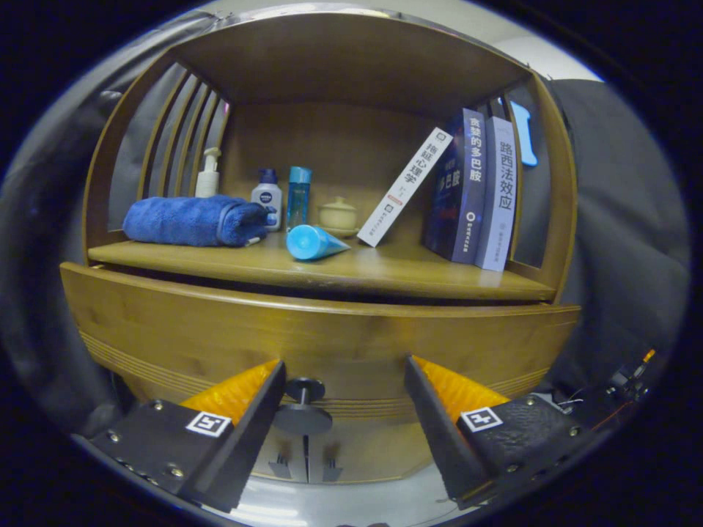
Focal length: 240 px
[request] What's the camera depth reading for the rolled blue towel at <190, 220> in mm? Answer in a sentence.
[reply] The camera depth at the rolled blue towel at <190, 220> is 210 millimetres.
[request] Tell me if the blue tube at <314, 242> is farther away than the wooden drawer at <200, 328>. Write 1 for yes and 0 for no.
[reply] 1
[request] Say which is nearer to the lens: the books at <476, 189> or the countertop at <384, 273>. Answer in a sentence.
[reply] Of the books at <476, 189> and the countertop at <384, 273>, the camera is closer to the countertop.
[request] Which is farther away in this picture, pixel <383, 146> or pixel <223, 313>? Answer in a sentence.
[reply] Of pixel <383, 146> and pixel <223, 313>, the camera is farther from pixel <383, 146>.
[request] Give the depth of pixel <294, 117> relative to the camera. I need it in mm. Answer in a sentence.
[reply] From where the picture was taken, pixel <294, 117> is about 450 millimetres away.
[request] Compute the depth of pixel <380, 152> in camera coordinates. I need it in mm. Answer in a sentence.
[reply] Pixel <380, 152> is at a depth of 487 millimetres.
